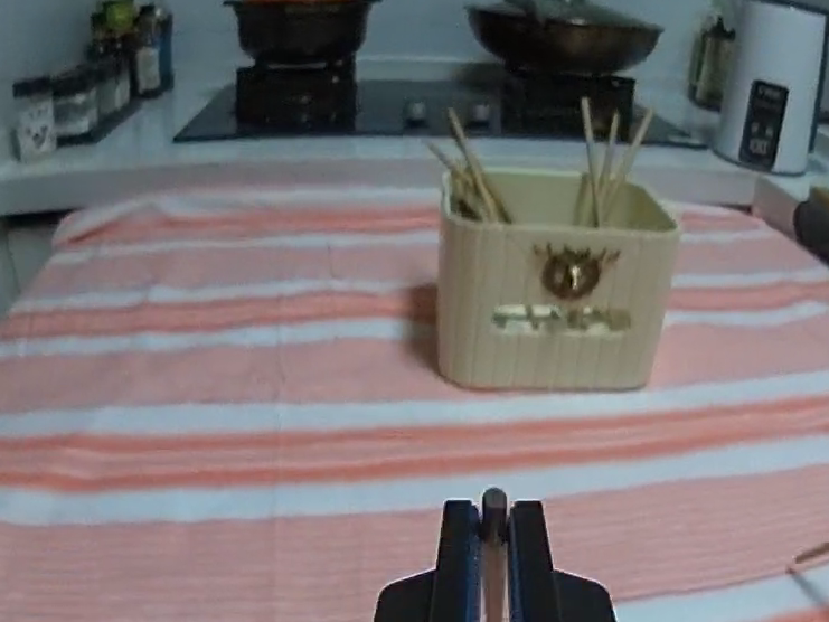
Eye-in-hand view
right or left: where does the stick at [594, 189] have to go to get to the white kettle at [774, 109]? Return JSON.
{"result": "right"}

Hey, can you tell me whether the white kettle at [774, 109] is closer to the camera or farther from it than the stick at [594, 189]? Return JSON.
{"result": "farther"}

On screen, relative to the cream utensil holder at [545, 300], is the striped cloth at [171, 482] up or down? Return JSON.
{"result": "down"}

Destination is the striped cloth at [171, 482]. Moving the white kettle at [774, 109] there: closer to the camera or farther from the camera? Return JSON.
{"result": "closer"}

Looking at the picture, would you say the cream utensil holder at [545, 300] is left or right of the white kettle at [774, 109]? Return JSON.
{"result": "left"}

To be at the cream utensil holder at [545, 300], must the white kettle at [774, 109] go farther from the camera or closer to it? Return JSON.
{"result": "closer"}

